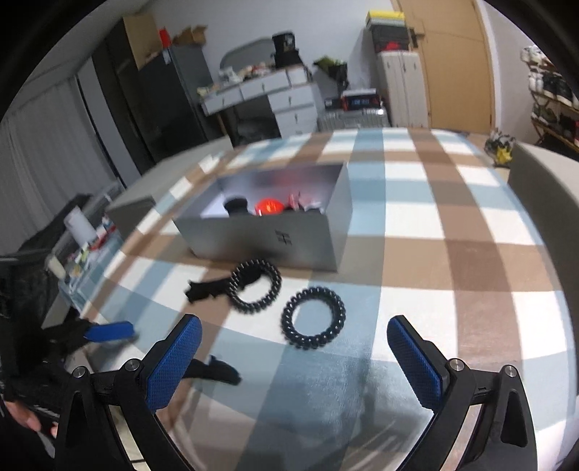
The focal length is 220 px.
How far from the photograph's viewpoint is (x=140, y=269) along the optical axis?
0.973 ft

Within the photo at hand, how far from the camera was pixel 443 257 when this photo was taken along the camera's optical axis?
17.5 centimetres

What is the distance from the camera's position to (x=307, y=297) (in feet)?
0.605

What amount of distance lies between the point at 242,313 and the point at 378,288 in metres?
0.120

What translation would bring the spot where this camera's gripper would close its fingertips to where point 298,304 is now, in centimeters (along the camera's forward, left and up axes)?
(5.1, -0.1, -0.7)

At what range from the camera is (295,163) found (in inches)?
16.35

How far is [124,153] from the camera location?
2.044 meters

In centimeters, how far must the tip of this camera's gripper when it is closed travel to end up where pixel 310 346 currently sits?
4.1

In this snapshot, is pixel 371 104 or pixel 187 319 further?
pixel 371 104

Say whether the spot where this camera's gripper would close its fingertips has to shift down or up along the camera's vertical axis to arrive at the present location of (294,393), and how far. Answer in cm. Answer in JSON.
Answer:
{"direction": "down", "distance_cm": 6.0}

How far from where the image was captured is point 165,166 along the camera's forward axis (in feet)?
2.185

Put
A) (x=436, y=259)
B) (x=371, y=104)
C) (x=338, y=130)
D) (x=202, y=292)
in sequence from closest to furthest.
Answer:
(x=436, y=259) → (x=202, y=292) → (x=371, y=104) → (x=338, y=130)

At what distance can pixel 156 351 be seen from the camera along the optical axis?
0.072 m

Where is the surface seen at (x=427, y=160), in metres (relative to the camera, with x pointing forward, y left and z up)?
(0.310, -0.225, 0.155)

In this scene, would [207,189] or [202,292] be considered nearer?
[202,292]

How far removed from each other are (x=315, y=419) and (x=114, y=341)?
25.7cm

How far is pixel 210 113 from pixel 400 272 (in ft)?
6.738

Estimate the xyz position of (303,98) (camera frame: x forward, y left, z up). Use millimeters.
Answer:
(1373, -57, 1140)

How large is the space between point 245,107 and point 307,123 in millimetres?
814

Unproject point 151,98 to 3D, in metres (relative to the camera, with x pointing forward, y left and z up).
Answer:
(1.460, 1.422, 1.508)

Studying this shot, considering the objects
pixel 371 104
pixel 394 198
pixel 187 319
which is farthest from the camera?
pixel 371 104

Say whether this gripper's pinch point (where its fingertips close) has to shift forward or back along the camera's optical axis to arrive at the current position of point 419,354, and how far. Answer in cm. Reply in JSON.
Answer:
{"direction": "back", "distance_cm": 5.7}

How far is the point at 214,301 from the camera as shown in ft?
0.691

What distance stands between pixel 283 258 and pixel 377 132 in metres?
0.443

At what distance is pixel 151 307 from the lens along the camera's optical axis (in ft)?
0.746

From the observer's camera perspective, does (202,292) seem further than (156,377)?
Yes

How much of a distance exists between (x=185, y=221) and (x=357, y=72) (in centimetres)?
207.0
